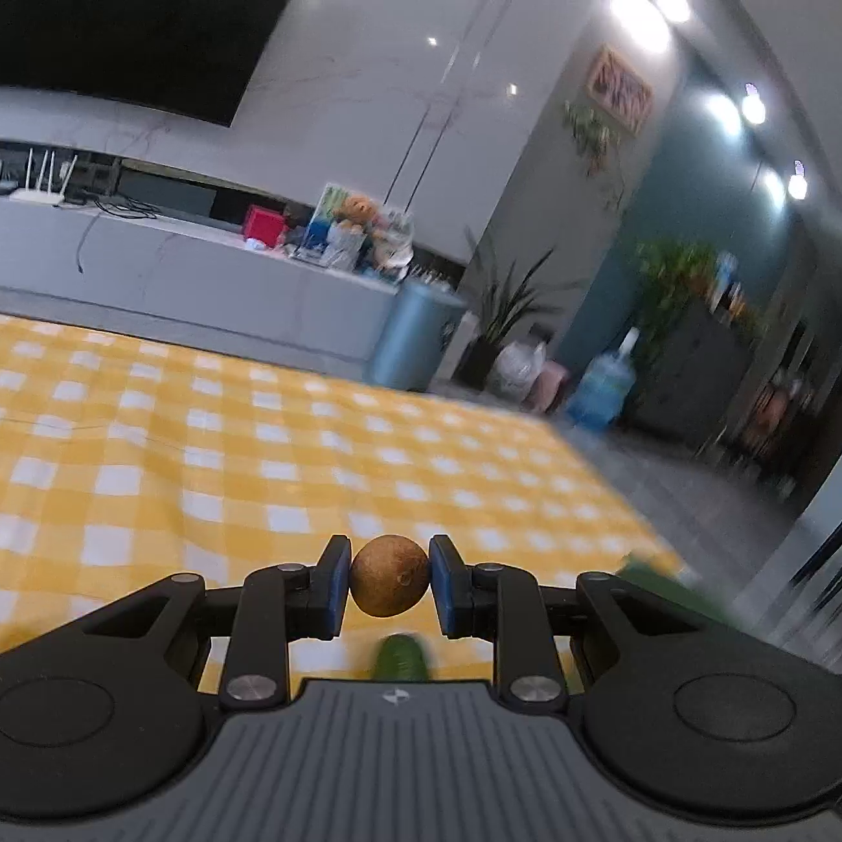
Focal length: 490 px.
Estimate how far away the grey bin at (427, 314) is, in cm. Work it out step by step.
True size ≈ 23.0 cm
Edge pixels: (385, 327), (444, 352)
Size in the image = sqrt((444 - 385)^2 + (352 - 327)^2) = 64 px
Distance from the camera = focal length * true size / size in the image = 490 * 23.0 / 64 = 176.1 cm
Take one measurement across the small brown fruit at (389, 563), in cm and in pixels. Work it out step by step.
True size ≈ 2.3 cm
Edge pixels: (389, 535), (389, 616)
Size in the image = 616 - 535 = 81 px
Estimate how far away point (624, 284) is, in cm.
244.5
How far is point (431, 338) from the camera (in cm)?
167.6
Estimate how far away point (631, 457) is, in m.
2.399
